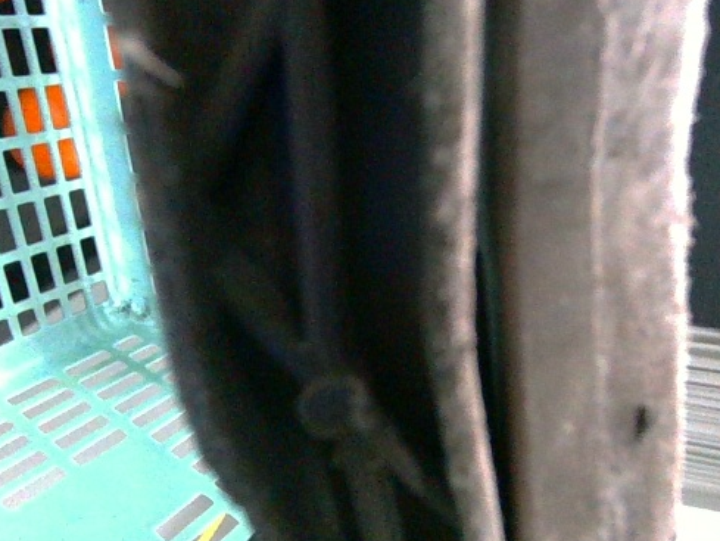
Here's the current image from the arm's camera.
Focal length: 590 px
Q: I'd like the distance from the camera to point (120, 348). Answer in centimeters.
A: Around 33.6 centimeters
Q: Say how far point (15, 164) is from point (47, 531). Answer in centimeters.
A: Around 17.6 centimeters
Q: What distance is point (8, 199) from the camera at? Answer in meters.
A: Around 0.295 meters
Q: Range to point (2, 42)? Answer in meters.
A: Around 0.277 meters
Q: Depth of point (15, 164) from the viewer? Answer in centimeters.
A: Around 29.6 centimeters
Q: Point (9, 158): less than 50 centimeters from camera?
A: Yes
